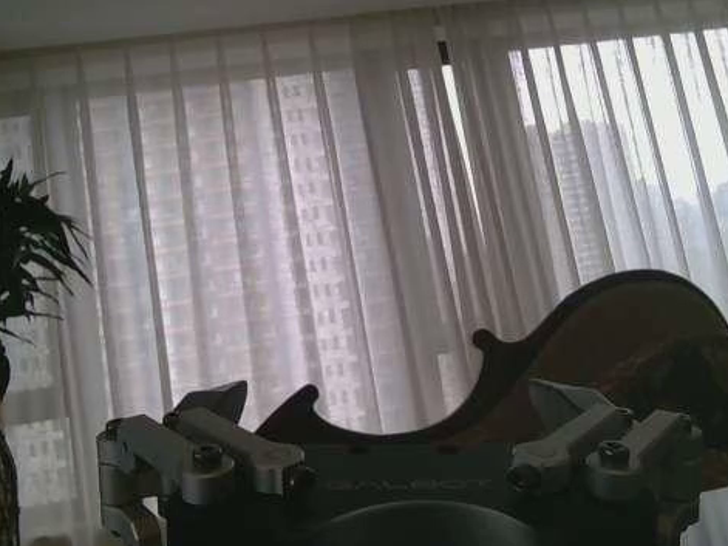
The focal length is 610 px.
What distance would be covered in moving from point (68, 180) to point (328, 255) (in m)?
1.065

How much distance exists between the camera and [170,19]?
219.8 cm

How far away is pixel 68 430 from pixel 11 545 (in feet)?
2.189

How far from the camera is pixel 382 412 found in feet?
7.772

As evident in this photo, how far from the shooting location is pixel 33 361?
227.7 cm

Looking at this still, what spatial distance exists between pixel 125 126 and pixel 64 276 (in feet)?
2.524

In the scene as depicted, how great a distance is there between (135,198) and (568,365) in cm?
170.2

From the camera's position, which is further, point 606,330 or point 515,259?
point 515,259

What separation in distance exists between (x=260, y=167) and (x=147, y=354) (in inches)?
33.42

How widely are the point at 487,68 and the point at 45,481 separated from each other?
2.419 meters

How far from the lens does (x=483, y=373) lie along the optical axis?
1.856m

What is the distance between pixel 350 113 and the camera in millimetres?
2501

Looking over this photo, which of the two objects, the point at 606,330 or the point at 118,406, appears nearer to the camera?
the point at 606,330

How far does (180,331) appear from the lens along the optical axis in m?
2.319

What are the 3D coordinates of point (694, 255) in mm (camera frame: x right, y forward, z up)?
(1412, 2587, 75)

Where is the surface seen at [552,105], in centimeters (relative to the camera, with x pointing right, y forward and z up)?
(82.2, 262.2, 73.2)

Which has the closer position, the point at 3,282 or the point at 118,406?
the point at 3,282

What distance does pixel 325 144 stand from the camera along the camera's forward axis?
2.472 m

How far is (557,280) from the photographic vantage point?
2.524 metres

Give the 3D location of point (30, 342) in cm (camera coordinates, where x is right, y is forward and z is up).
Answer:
(-125.3, 225.8, -26.0)

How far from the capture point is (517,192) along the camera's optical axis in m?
2.556
